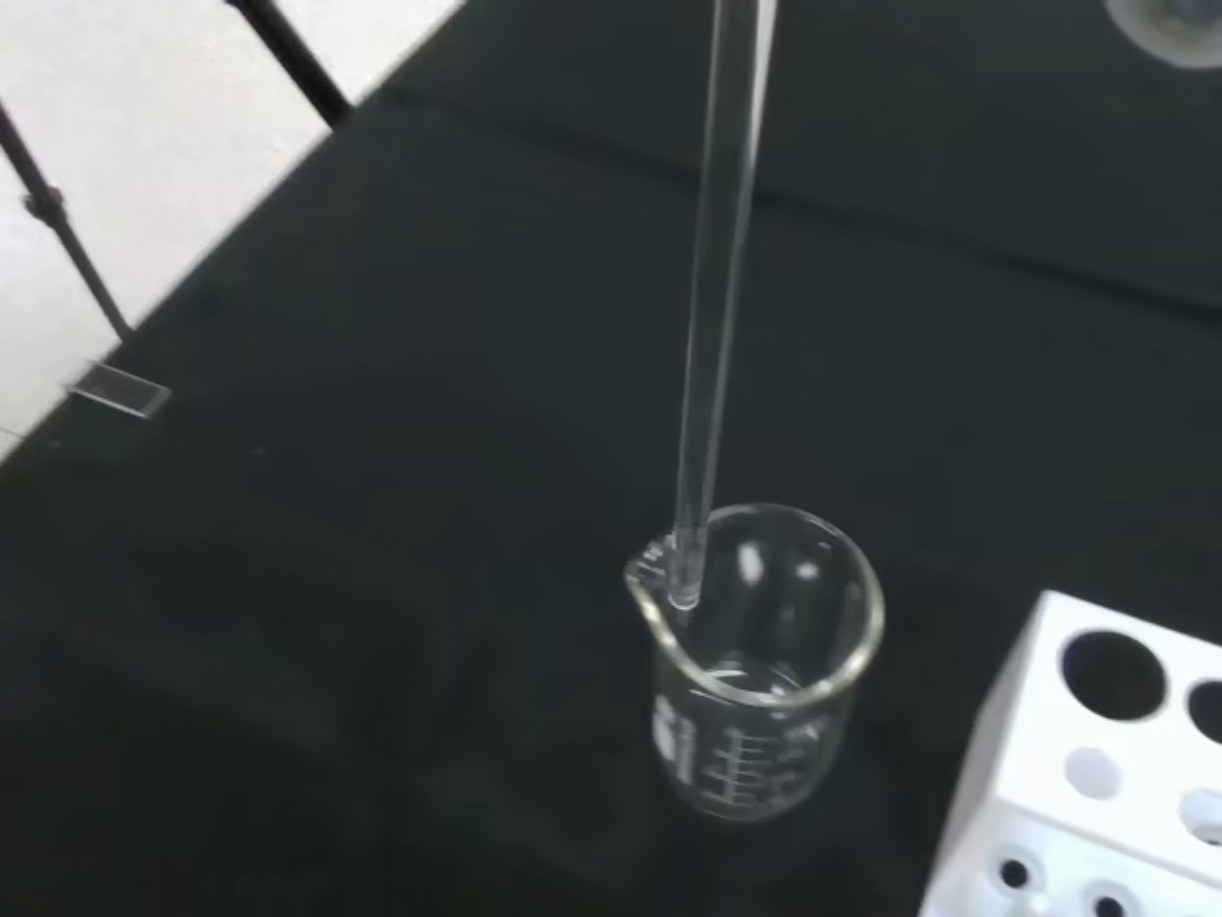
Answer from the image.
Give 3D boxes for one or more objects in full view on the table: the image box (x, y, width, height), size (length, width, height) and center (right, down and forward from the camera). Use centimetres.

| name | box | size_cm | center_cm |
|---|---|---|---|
| clear glass beaker | [626, 504, 258, 317] | [6.7, 6.5, 9.7] | [4.5, 7.2, 38.0] |

